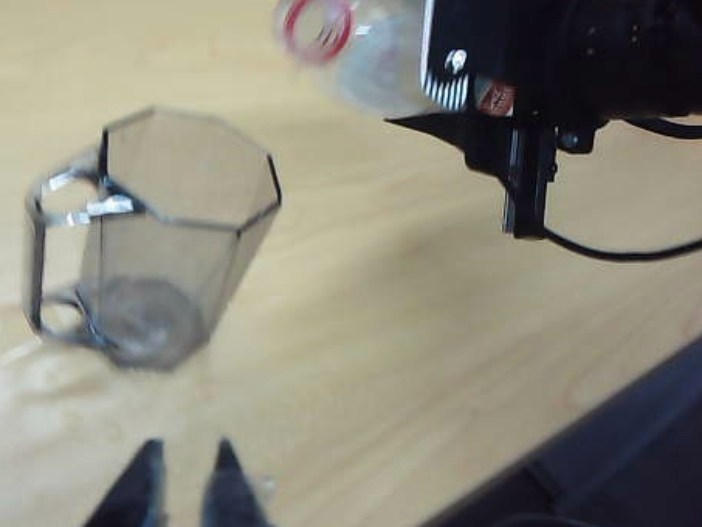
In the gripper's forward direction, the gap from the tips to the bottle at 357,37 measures 243 mm.
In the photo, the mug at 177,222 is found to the left of the gripper.
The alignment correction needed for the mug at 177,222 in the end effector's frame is 23 mm to the left and 63 mm down.
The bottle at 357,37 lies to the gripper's right.
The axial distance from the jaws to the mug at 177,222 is 164 mm.
